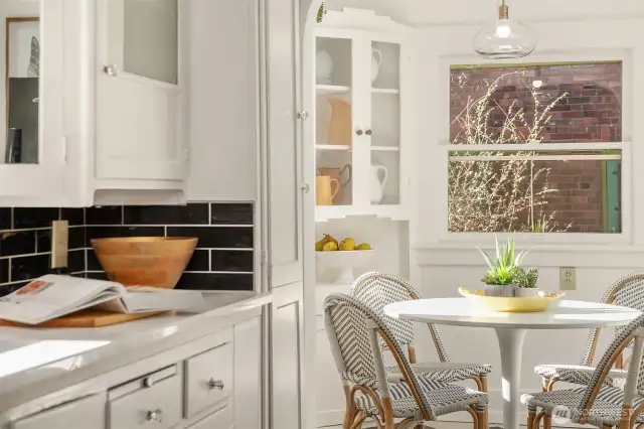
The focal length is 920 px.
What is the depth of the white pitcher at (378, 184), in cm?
499.6
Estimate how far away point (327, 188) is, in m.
4.848
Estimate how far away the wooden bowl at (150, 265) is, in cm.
292.8
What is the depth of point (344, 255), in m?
4.945
